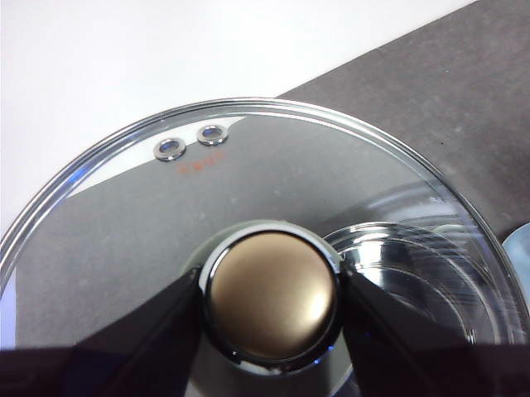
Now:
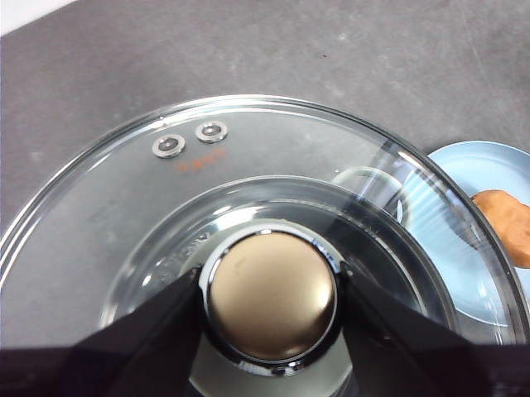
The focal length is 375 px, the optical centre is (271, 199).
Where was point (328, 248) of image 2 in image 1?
moved
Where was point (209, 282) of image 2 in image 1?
moved
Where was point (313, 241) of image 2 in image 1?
moved
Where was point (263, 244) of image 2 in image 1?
moved
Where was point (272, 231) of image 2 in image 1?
moved
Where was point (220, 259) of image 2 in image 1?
moved
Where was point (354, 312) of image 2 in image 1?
on the gripper
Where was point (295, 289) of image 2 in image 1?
moved
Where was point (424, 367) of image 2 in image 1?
on the gripper
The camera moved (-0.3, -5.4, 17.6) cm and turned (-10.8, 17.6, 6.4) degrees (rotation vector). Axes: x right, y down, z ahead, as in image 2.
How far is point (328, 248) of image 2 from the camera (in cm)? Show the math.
Match in image 1: it moved, so can't triangulate
Estimated depth ≈ 11.5 cm
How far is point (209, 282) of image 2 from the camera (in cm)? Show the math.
Match in image 1: it moved, so can't triangulate
Estimated depth ≈ 10.8 cm
